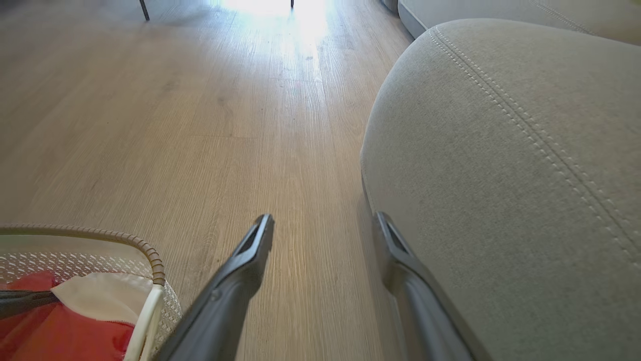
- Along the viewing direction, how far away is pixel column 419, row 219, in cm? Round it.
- 25 cm.
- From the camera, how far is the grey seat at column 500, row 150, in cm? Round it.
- 17 cm.
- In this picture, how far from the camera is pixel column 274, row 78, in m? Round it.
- 0.81 m.
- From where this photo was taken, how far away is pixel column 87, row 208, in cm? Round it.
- 46 cm.
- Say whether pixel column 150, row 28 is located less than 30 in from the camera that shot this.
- Nope.
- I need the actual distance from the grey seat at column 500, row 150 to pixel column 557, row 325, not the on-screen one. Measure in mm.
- 111 mm.
